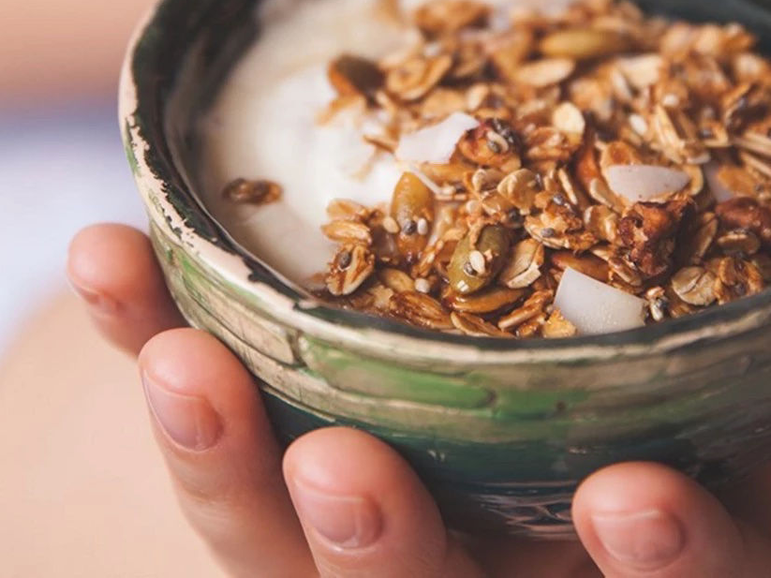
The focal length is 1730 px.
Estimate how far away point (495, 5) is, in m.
0.310
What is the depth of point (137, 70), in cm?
26.0
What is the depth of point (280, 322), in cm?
22.1
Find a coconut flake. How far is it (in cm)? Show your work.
Pixel: (597, 304)
Opposite edges: (555, 290), (644, 321)
Size in pixels = √((644 - 555)² + (321 - 290)²) = 94 px
True size ≈ 1.3 cm
Depth = focal length · true size / size in pixels = 1730 · 1.3 / 94 = 23.9 cm
